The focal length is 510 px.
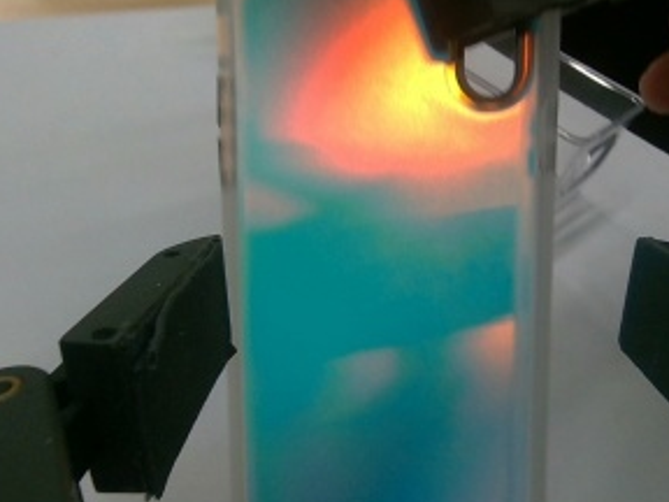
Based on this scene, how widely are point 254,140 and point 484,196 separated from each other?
5.2cm

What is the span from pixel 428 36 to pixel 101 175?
21.2 cm

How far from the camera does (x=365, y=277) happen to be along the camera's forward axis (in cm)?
11.4

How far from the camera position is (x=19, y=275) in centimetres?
21.6

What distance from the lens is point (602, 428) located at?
0.21 meters

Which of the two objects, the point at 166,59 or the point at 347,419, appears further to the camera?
the point at 166,59

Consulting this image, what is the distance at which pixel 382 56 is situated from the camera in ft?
0.36

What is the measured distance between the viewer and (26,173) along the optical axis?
0.843 feet

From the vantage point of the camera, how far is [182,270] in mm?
85

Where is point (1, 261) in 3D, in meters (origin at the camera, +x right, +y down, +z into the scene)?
(-0.137, 0.004, 0.219)

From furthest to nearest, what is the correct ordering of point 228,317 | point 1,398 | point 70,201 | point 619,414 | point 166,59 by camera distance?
point 166,59 → point 70,201 → point 619,414 → point 228,317 → point 1,398

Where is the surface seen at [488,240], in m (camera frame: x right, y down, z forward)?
(0.035, -0.002, 0.113)

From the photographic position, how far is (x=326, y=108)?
4.34 inches

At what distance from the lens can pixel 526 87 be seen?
0.11 m

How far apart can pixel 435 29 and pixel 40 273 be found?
0.19 meters

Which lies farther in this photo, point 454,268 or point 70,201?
point 70,201

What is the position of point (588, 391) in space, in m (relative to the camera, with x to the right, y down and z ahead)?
(0.119, 0.066, 0.225)

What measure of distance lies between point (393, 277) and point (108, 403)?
0.06 meters

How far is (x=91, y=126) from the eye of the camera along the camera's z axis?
0.959 ft

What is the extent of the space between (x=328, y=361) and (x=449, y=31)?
76 mm

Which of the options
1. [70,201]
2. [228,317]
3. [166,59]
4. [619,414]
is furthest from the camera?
[166,59]

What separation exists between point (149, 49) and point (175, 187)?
14.7 cm
